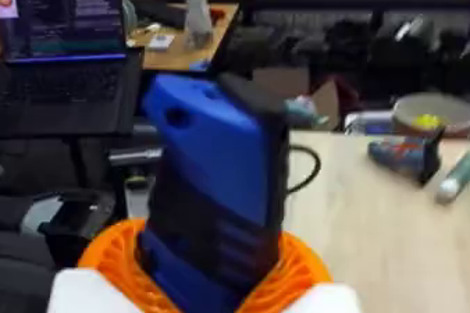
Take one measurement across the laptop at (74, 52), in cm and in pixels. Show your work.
True size ~ 33.6 cm
Endpoints: (0, 52), (141, 52)
Size in the image = 141 - 0 = 141 px
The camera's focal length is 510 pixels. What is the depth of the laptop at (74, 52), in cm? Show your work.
Distance = focal length * true size / size in the image = 510 * 33.6 / 141 = 121.5 cm
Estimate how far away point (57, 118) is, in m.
1.112
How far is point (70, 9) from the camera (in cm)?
116.9
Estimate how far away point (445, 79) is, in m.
2.341
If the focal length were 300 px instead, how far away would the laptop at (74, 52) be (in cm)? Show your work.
Distance = focal length * true size / size in the image = 300 * 33.6 / 141 = 71.5 cm
